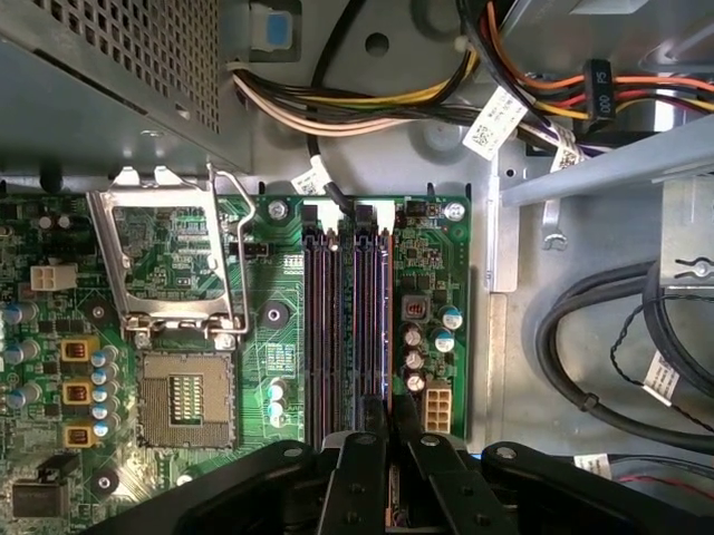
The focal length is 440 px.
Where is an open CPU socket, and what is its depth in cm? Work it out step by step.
Location: (184, 395)
Edges: (140, 400), (233, 400)
Span in the image = 233 - 140 = 93 px
Real span ≈ 4.0 cm
Depth = focal length · real span / span in the image = 440 · 4.0 / 93 = 18.9 cm
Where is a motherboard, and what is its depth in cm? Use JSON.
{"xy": [280, 336], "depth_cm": 18.5}
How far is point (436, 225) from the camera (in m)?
0.181
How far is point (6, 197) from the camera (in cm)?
18.2
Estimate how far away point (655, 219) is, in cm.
19.0
